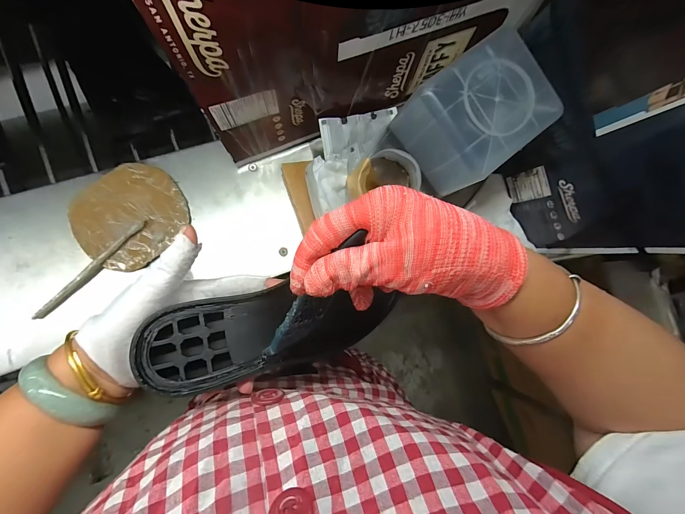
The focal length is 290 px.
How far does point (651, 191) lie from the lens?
12.16 inches

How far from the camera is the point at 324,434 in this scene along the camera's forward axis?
0.625 feet

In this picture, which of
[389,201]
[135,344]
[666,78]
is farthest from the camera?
[666,78]

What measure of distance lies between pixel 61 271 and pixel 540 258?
1.939 ft

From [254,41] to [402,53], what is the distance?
0.647ft

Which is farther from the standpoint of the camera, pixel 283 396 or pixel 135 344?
pixel 283 396

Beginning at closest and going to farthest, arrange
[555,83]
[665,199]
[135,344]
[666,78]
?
1. [135,344]
2. [666,78]
3. [665,199]
4. [555,83]

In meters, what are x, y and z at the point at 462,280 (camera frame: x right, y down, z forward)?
(0.067, 0.013, 0.163)

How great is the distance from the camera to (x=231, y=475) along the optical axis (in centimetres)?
16.6

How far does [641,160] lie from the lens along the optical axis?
0.310 metres

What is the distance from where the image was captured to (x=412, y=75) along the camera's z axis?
1.436ft

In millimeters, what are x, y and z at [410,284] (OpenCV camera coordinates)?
(38, 16, 165)

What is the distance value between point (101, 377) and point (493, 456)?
281 mm

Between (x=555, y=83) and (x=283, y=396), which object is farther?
(x=555, y=83)

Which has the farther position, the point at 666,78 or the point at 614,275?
the point at 614,275

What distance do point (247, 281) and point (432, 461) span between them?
0.181m

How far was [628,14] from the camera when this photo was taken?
0.296m

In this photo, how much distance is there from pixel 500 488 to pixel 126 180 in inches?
21.88

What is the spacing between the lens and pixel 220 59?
295 mm

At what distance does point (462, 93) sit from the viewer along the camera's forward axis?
0.335 m

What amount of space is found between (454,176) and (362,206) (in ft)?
0.886

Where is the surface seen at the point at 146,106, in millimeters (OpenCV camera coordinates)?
(-306, -235, 461)

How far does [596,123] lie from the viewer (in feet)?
1.124
